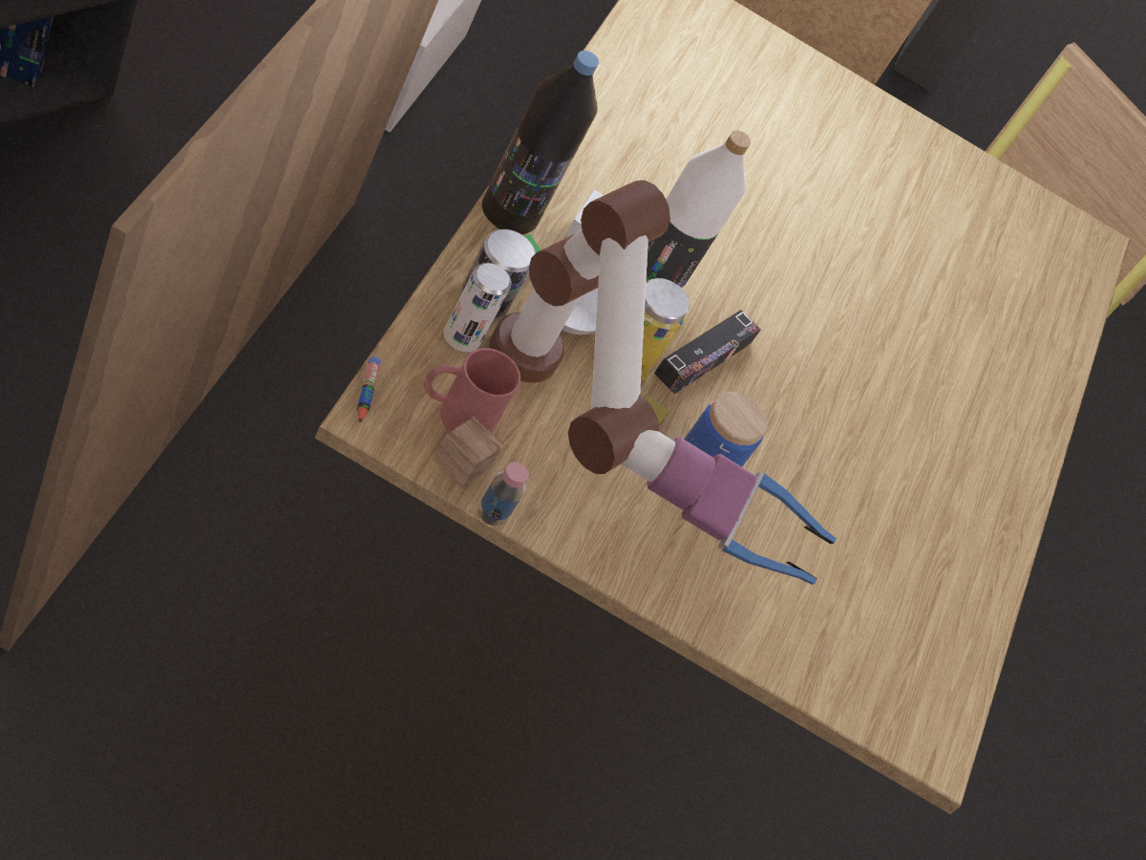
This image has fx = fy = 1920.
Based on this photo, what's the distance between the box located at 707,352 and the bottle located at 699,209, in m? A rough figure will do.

~0.2 m.

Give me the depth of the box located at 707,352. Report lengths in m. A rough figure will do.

~2.7 m.

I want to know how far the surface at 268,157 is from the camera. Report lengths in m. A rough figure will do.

~2.8 m.

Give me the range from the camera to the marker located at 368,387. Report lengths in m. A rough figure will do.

~2.5 m.

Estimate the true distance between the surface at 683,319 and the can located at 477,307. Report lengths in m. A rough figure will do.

~0.3 m.

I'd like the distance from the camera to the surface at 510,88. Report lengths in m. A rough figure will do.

~4.3 m.

